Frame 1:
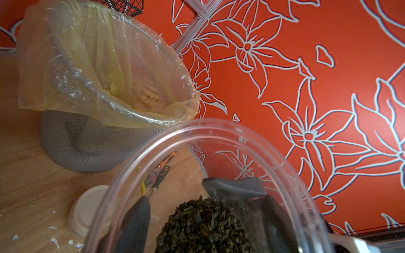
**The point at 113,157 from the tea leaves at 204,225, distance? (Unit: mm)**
391 millimetres

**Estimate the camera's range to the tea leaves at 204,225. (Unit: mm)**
69 millimetres

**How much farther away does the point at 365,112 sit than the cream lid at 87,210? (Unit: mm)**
191 millimetres

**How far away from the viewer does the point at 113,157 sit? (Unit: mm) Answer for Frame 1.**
373 millimetres

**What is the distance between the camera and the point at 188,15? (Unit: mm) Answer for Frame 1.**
615 millimetres

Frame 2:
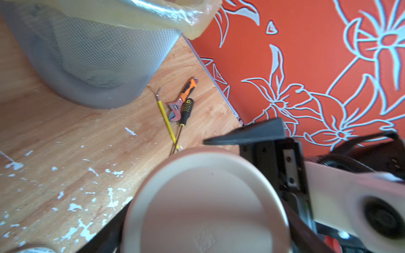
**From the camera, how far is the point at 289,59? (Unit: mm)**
495 millimetres

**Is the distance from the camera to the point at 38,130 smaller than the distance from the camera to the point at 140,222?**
no

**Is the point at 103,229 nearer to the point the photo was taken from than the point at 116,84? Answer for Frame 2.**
yes

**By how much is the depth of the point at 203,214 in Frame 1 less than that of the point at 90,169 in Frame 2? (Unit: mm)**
201 millimetres

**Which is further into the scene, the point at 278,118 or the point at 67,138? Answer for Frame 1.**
the point at 278,118

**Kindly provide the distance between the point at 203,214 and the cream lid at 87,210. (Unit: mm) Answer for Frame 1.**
308 millimetres

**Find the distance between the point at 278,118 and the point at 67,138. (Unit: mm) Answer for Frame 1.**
672 millimetres

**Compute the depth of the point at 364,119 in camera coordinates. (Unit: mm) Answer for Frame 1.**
461 millimetres

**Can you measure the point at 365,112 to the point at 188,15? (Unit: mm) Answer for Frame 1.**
737 millimetres

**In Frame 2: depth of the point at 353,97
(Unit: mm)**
449 millimetres

